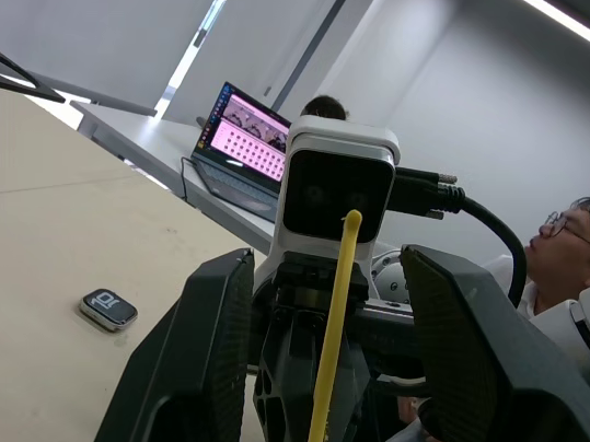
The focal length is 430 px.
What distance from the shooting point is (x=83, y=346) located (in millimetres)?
303

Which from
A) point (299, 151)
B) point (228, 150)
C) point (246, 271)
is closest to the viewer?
point (246, 271)

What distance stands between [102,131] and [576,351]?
1.119 metres

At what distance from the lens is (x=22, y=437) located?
0.732 ft

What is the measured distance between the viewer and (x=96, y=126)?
3.596 ft

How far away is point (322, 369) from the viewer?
0.340ft

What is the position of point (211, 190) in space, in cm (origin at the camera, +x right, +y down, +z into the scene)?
(-19.9, -7.2, 103.5)

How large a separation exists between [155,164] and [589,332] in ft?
3.214

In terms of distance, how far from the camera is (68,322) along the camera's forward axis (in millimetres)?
315

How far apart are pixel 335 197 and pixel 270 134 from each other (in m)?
1.117

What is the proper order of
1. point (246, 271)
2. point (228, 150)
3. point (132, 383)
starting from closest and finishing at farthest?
point (132, 383), point (246, 271), point (228, 150)

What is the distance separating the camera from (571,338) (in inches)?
11.04

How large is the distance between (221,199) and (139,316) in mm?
679

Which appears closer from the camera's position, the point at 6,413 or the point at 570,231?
the point at 6,413

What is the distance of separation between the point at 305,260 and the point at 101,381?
189 millimetres

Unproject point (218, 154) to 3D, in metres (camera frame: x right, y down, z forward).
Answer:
(-0.218, -0.189, 1.230)

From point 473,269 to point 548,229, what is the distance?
3.173 feet

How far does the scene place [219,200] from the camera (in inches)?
40.16

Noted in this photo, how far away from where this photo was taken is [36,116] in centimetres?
65.4

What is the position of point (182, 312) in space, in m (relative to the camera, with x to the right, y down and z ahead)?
(-0.018, 0.015, 0.070)

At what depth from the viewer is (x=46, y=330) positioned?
295mm
